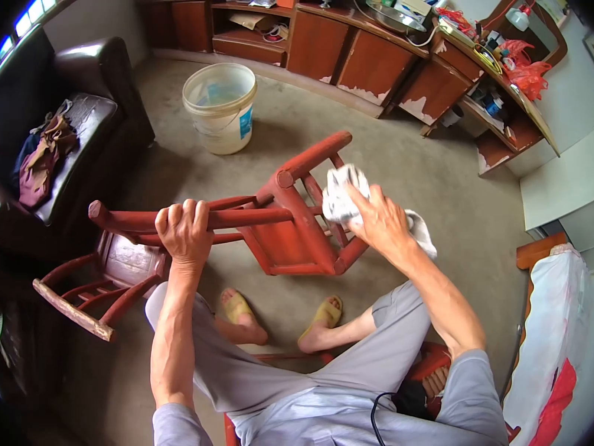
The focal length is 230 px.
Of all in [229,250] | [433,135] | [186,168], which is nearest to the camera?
[229,250]

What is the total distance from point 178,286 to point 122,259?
466mm

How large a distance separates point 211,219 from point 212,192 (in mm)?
590

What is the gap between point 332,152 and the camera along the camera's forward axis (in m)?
0.56

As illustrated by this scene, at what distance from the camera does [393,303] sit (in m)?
0.56

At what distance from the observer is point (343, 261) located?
0.49 metres

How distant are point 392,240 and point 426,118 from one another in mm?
1094

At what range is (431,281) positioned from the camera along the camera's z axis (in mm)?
334

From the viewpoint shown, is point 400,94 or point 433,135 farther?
point 433,135

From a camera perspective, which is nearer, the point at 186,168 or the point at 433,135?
the point at 186,168

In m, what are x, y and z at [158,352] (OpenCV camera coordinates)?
(-0.231, 0.211, 0.280)

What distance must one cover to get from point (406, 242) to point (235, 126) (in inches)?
30.11

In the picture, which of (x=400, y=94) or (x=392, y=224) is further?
(x=400, y=94)

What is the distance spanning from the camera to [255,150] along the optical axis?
3.383 feet

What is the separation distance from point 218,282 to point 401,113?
1.36 meters

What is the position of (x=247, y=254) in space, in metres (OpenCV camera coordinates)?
(-0.196, 0.123, 0.880)

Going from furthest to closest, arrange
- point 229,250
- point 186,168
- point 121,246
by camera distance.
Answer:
point 186,168 > point 229,250 > point 121,246

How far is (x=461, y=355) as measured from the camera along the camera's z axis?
0.836 feet

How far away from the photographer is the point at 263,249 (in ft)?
2.37

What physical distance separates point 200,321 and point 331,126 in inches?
41.80

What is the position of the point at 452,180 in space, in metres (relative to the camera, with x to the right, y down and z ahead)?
(0.985, -0.274, 1.195)

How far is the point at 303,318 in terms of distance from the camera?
2.666 ft

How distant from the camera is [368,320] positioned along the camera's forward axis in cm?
60.8
